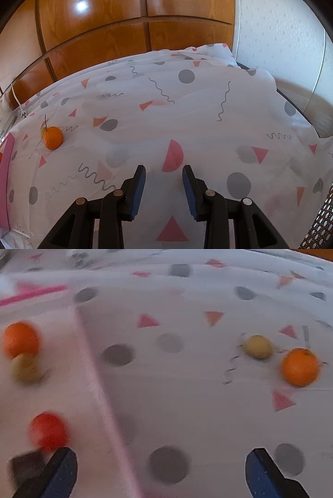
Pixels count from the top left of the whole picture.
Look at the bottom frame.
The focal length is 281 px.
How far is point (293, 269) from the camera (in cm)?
45.4
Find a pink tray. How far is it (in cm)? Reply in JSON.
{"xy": [90, 423], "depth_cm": 21.4}
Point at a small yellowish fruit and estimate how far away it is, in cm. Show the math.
Pixel: (258, 347)
Opposite edges: (247, 338), (270, 358)
Size in pixels = √((270 − 247)² + (358 − 338)²) = 30 px
True size ≈ 3.3 cm
Depth = focal length × true size / size in pixels = 281 × 3.3 / 30 = 30.9 cm
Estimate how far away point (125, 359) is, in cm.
26.9
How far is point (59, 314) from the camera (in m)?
0.30
